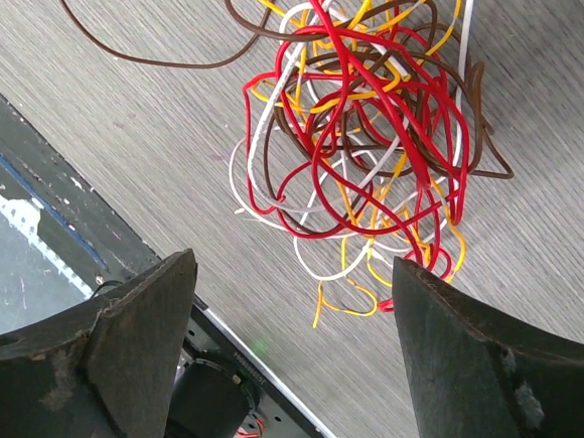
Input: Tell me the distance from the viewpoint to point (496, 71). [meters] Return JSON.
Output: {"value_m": 0.167}
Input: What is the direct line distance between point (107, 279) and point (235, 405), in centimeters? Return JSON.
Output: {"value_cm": 15.0}
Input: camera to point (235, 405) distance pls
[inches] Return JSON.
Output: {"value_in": 13.1}
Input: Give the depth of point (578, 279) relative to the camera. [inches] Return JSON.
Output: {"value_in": 7.7}
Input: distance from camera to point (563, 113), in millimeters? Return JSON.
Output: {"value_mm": 163}
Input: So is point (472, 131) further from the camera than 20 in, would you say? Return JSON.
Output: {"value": false}
